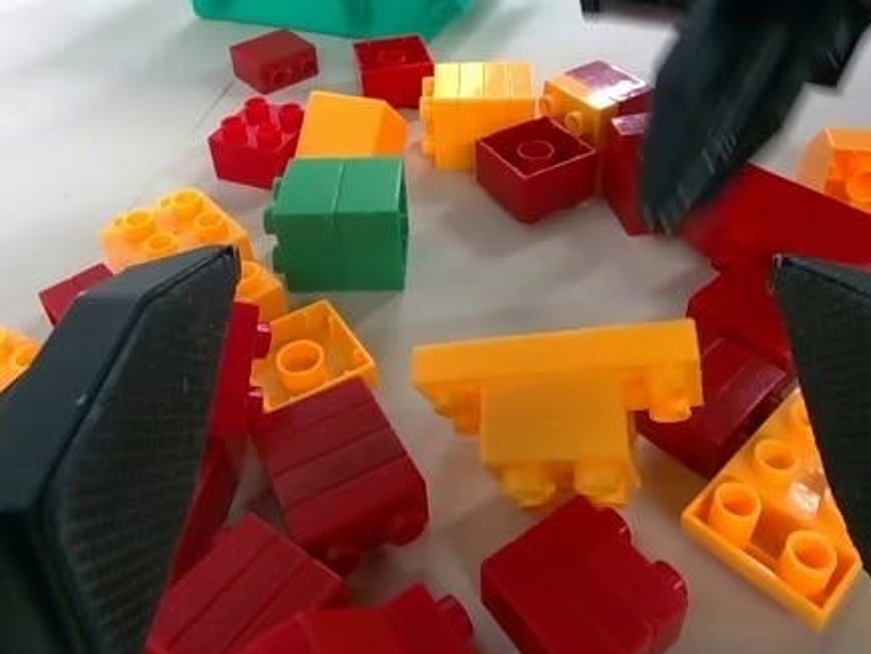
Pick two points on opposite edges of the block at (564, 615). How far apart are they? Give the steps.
Actual span: about 3.0 cm
Edges: (521, 650), (642, 556)
Apparent span = sqrt((642 - 521)^2 + (650 - 556)^2) = 153 px
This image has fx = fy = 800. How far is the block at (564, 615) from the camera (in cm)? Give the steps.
Depth = focal length * actual span / apparent span = 800 * 3.0 / 153 = 15.7 cm
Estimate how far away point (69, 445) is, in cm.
6.0
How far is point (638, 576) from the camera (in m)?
0.16
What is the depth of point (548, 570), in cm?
15.8
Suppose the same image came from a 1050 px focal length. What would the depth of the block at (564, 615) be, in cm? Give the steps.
Depth = focal length * actual span / apparent span = 1050 * 3.0 / 153 = 20.6 cm
